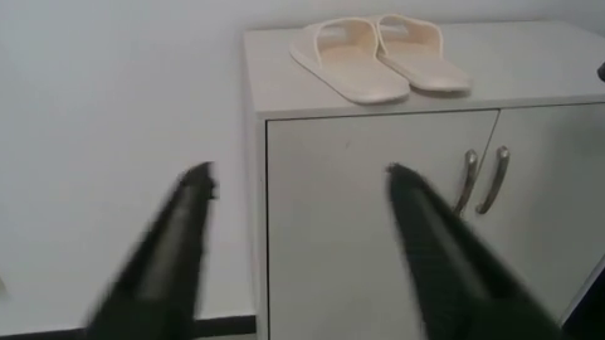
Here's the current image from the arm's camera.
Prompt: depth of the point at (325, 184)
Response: 15.8 in

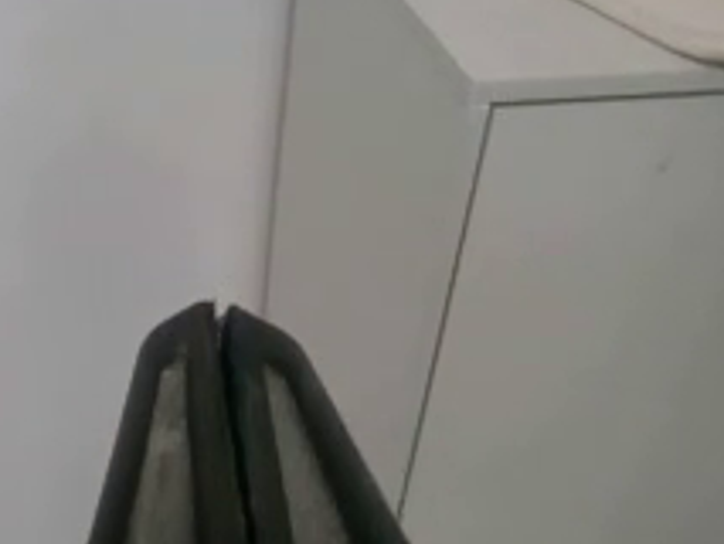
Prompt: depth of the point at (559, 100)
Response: 16.0 in

